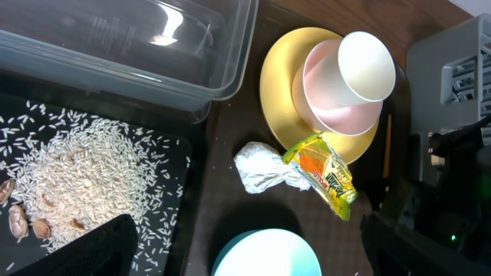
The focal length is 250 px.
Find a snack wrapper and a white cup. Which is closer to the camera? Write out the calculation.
Snack wrapper: at (312, 158), depth ≈ 27.9 cm
White cup: at (350, 80), depth ≈ 25.1 cm
Depths: 25.1 < 27.9
Closer to the camera: white cup
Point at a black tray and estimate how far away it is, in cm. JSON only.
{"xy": [19, 88], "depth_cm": 22.0}
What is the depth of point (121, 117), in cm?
25.0
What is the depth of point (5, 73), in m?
0.211
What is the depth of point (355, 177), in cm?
34.5
